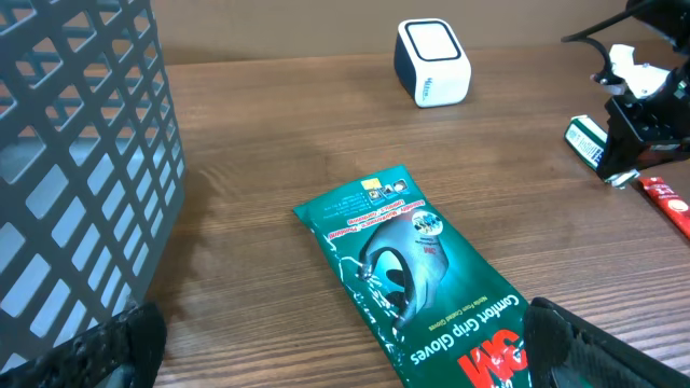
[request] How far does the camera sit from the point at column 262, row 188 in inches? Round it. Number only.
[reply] 16
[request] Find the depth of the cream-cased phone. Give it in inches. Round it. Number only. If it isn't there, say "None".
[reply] None
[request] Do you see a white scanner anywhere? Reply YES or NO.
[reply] YES
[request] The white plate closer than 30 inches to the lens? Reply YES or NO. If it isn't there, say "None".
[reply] None
